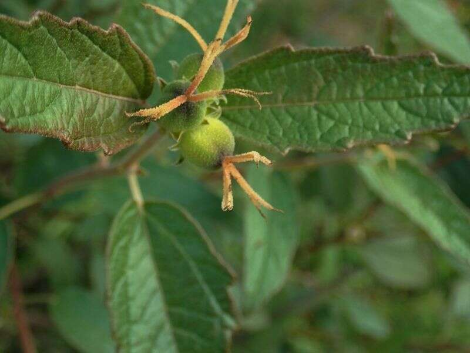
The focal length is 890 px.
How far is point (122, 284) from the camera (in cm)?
15.0
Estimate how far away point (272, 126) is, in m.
0.141
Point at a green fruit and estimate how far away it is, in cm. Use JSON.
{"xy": [207, 143], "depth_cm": 12.6}
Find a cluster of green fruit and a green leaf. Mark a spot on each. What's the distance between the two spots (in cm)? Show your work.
Cluster of green fruit: at (196, 117), depth ≈ 12.6 cm
Green leaf: at (269, 238), depth ≈ 19.3 cm
Difference in the image plane ≈ 2.5 cm
Depth difference = 19.3 - 12.6 = 6.7 cm
Distance = √(difference in the image plane² + depth difference²) = √(2.5² + 6.7²) = 7.2 cm
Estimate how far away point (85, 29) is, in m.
0.124
